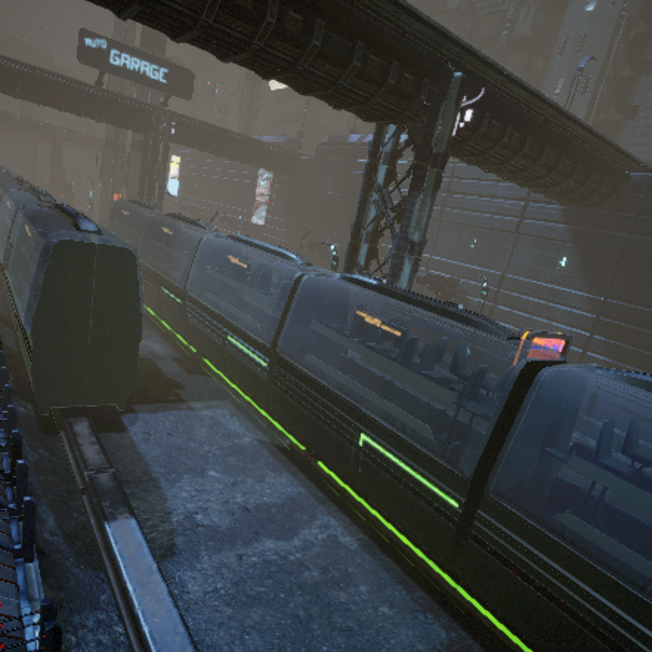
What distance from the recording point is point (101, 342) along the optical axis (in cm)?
1335

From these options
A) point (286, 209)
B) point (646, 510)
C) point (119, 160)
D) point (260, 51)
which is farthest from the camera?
point (119, 160)

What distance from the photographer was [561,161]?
2002cm

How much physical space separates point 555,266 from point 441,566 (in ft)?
66.6

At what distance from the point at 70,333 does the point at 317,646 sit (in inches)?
391

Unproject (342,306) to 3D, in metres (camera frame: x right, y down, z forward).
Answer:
(0.55, -0.60, 16.33)

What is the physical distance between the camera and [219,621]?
8602 mm

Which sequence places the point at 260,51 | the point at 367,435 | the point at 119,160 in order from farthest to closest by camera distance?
the point at 119,160
the point at 260,51
the point at 367,435

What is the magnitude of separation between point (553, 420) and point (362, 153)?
113ft

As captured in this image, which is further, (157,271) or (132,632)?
(157,271)

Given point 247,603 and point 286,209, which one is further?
point 286,209

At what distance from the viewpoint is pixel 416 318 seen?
1395cm

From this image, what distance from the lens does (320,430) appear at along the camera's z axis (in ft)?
44.3

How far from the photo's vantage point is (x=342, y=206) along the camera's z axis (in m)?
41.6

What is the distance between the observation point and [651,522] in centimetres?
1110

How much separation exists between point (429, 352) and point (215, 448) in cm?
782

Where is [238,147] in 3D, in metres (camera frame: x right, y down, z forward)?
(-7.75, -15.68, 43.54)

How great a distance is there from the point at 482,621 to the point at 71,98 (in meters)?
40.1

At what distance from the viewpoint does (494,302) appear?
95.7ft

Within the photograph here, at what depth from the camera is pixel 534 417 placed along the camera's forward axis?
29.6 feet

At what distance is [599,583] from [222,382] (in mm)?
15936

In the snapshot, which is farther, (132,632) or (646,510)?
(646,510)

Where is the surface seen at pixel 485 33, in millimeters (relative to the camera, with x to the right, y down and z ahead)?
(14768, -26848, 46192)
